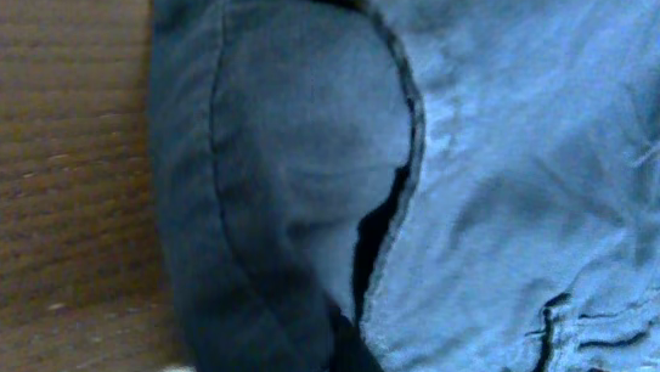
**I want to know how far the point at 333,217 is from the camera. Use a full sentence.**
From the lens, the point at 333,217 is about 10.9 cm away.

**Is the point at 13,227 further away from the camera than the point at 491,65? (yes/no)**
no

**Let me know the depth of the point at 495,263. Tell me briefly.**
The camera depth at the point at 495,263 is 14.9 cm.

**depth of the point at 419,116
Use a full sentence.**
In this image, the depth of the point at 419,116 is roughly 12.2 cm.

